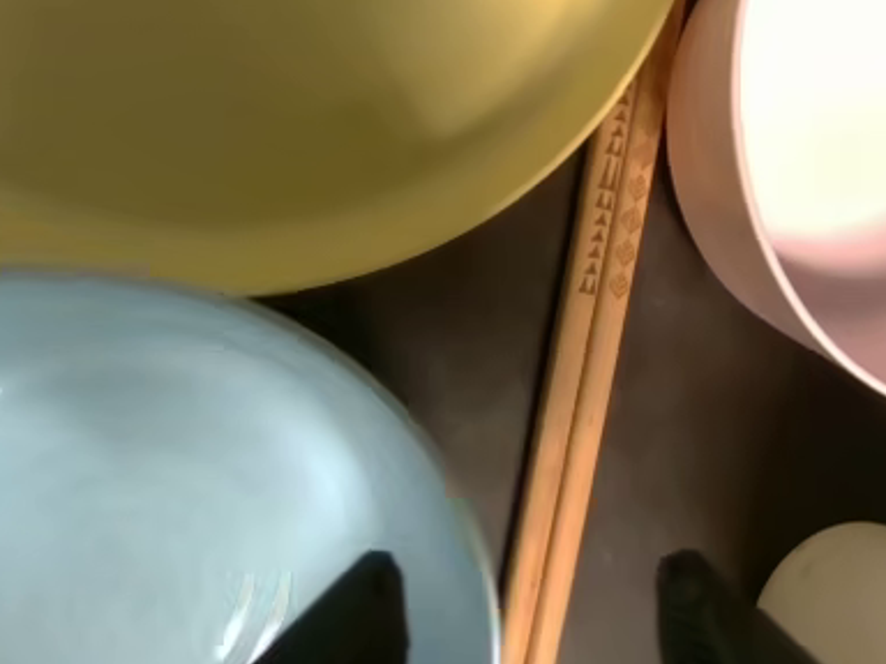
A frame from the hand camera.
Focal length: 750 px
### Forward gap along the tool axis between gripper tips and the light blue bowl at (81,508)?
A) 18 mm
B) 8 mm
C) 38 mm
C) 38 mm

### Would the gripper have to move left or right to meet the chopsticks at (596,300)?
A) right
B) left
A) right

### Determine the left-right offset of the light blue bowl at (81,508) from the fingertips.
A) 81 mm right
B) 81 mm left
B) 81 mm left

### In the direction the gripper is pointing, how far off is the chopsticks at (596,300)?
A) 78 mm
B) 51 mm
A) 78 mm

